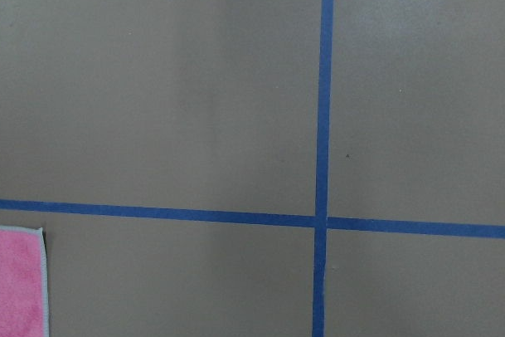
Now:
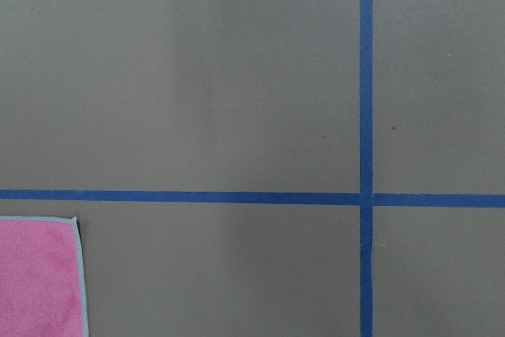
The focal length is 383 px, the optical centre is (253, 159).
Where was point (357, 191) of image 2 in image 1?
[313, 214]
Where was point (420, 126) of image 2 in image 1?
[371, 155]
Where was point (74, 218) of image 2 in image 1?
[40, 229]
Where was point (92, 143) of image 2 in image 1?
[62, 156]
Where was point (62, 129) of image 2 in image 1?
[34, 141]
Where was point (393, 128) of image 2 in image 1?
[347, 156]
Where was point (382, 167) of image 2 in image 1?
[336, 192]
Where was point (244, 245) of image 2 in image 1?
[204, 261]
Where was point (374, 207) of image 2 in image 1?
[328, 229]
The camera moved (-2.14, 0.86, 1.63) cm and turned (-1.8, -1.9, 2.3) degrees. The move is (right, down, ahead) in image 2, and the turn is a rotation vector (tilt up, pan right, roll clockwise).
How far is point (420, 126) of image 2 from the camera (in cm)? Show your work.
Same point in image 1: (371, 155)
Lens distortion: small
Without the rotation = (371, 155) rotated by (1.8, 1.9, -2.3) degrees = (385, 138)
Disparity in x = 385 − 420 = -35 px
Pixels from centre = 385 − 253 = 132 px
Depth = (focal length × move right − pixels from centre × move ahead) ÷ disparity = (383 × (-2.14) − 132 × 1.63) ÷ (-35) = (-819.62 − 215.16) ÷ (-35) = -1034.78 ÷ (-35) = 29.6 cm
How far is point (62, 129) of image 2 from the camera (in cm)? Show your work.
Same point in image 1: (34, 141)
Lens distortion: small
Without the rotation = (34, 141) rotated by (1.8, 1.9, -2.3) degrees = (49, 138)
Disparity in x = 49 − 62 = -13 px
Pixels from centre = 49 − 253 = -204 px
Depth = (focal length × move right − pixels from centre × move ahead) ÷ disparity = (383 × (-2.14) − (-204) × 1.63) ÷ (-13) = (-819.62 − (-332.52)) ÷ (-13) = -487.1 ÷ (-13) = 37.5 cm
